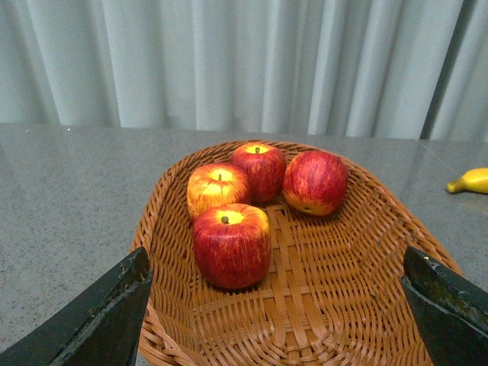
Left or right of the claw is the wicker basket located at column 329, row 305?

right

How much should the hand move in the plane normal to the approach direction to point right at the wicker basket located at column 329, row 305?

right by 63 mm, down by 141 mm

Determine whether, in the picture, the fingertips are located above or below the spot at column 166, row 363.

above

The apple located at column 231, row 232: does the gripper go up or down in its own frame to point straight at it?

down

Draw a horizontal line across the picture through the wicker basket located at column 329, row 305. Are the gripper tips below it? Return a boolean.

false

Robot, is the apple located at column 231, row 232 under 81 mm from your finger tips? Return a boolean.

false

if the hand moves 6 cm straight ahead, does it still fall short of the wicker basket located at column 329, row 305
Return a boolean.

true

